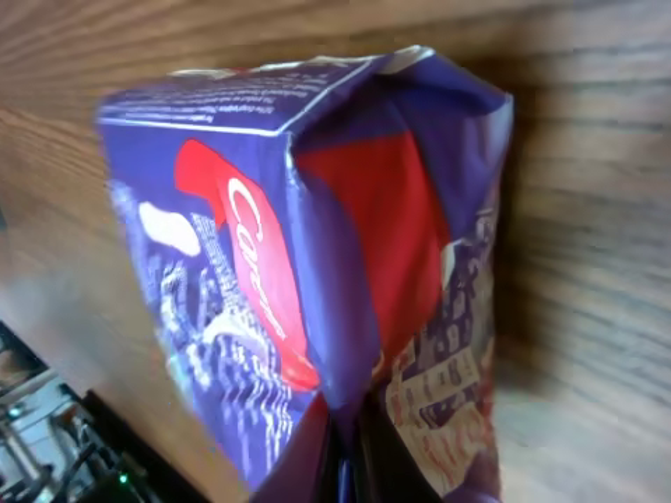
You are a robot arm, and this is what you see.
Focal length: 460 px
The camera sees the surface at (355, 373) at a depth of 3.2 inches.
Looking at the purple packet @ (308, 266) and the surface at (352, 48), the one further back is the surface at (352, 48).
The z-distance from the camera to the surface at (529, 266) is 4.8 inches.
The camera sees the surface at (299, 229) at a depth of 3.1 inches.
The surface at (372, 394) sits 3.5 inches from the camera.
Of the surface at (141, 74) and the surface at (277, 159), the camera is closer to the surface at (277, 159).
